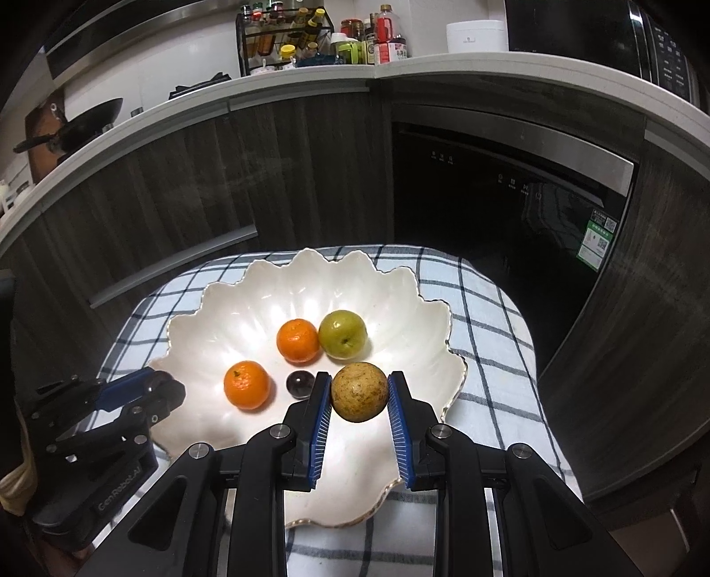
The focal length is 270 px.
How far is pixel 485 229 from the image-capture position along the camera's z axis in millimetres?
493

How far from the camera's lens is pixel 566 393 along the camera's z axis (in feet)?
1.31

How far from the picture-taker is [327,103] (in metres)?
0.54

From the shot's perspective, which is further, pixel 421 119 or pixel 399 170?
pixel 399 170

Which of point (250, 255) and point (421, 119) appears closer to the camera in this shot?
point (250, 255)

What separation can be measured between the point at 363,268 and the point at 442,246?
1.378 ft

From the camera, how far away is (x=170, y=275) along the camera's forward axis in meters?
0.62

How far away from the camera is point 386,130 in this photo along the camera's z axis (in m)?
0.63

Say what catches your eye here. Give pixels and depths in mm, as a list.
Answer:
- green fruit (343,334): 248 mm
- brown-speckled round fruit (360,392): 105 mm
- white counter (311,76): 458 mm
- white scalloped bowl (413,320): 254 mm
- built-in dishwasher (510,213): 414 mm
- checked cloth (484,320): 296 mm

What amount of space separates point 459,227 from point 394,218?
28.0cm

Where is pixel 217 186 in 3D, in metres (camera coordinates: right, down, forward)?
(-0.343, -0.290, 0.555)

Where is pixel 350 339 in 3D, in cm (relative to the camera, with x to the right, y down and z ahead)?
(-0.8, 3.1, 24.9)

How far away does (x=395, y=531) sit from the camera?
0.497 feet

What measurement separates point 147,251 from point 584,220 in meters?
0.92

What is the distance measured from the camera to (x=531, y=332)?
0.47 meters

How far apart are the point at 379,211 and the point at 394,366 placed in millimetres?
662

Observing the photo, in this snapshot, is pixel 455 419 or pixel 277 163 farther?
pixel 277 163

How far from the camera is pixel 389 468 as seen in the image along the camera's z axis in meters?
0.17
